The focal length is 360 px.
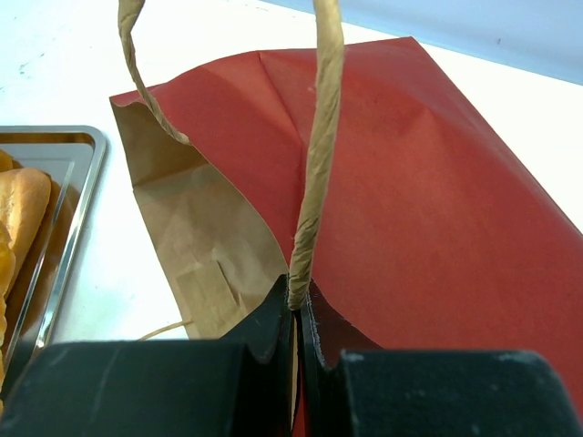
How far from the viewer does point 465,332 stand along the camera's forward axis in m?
0.265

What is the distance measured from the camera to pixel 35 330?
35.2 centimetres

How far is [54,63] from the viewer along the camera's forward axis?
49.5cm

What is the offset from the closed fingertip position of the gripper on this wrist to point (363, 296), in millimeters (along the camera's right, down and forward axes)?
(48, 34, 109)

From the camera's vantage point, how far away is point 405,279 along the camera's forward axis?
0.272 metres

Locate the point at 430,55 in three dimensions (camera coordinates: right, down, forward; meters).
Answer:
(0.158, -0.203, 0.428)

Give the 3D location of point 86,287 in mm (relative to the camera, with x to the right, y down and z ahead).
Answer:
(-219, 65, 368)

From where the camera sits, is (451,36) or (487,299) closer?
(487,299)

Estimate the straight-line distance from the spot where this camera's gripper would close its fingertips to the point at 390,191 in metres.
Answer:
0.179

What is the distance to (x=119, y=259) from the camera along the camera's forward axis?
1.233 feet

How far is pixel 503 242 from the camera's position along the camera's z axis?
0.298 m

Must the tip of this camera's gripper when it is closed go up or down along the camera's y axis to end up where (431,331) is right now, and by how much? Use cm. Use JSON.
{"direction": "down", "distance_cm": 6.0}

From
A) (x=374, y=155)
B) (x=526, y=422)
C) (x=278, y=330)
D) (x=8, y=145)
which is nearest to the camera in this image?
(x=526, y=422)

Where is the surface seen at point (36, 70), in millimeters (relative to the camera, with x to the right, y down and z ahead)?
(-364, -214, 492)

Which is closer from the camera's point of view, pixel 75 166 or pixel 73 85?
pixel 75 166

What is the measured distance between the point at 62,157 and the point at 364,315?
404mm

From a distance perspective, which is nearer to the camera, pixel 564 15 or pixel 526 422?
pixel 526 422

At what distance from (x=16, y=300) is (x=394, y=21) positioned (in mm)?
550

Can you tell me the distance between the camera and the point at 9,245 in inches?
13.99

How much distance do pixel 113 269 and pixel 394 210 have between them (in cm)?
29.0

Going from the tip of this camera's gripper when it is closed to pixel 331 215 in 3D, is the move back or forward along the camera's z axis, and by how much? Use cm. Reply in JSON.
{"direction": "forward", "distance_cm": 13.6}

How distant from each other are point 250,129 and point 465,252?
0.640 ft

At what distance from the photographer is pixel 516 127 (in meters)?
0.396

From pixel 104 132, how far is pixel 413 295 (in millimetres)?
405

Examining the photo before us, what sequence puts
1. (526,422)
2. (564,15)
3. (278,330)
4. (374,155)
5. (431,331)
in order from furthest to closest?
1. (564,15)
2. (374,155)
3. (431,331)
4. (278,330)
5. (526,422)

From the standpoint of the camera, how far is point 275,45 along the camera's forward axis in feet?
1.552

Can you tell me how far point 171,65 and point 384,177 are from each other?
34.1cm
